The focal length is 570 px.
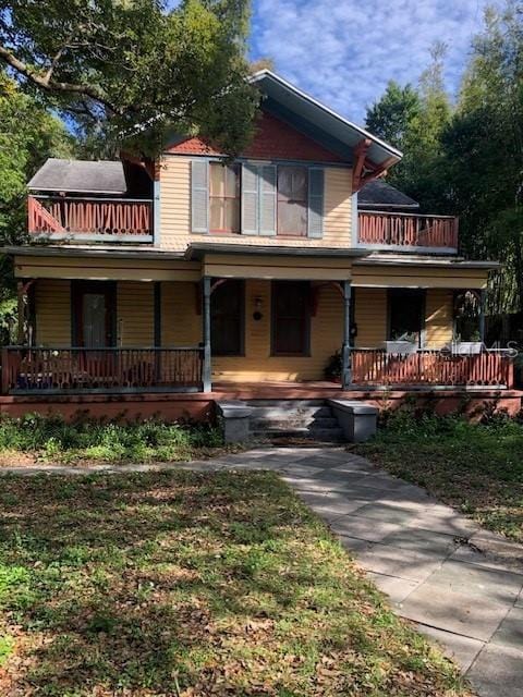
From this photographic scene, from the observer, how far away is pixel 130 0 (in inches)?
269

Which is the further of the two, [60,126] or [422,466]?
[60,126]

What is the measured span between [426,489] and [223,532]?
9.56 feet

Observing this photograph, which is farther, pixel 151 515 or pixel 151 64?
pixel 151 64

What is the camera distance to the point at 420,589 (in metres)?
4.08

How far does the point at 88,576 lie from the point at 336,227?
10792mm

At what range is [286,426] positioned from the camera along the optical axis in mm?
10719

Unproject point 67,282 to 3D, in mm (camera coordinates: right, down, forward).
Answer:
(-4315, -1463, 12742)

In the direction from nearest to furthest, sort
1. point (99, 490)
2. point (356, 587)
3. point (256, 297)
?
point (356, 587)
point (99, 490)
point (256, 297)

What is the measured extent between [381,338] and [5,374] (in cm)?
865

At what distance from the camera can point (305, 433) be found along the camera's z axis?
10570 millimetres

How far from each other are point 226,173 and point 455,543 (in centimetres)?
992

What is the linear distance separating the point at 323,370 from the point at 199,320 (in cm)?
320

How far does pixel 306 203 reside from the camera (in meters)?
13.2

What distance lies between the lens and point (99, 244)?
1237 cm

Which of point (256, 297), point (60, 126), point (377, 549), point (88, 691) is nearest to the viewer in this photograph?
point (88, 691)

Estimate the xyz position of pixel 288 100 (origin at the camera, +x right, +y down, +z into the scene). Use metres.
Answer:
(0.59, -5.44, 12.61)

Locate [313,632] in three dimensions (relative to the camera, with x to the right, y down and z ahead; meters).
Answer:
(0.30, 1.64, 3.31)

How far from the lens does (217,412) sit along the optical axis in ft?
34.7

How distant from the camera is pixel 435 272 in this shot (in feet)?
42.5

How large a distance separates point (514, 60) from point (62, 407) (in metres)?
16.3

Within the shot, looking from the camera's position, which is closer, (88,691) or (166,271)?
(88,691)

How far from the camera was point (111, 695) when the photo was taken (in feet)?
8.91
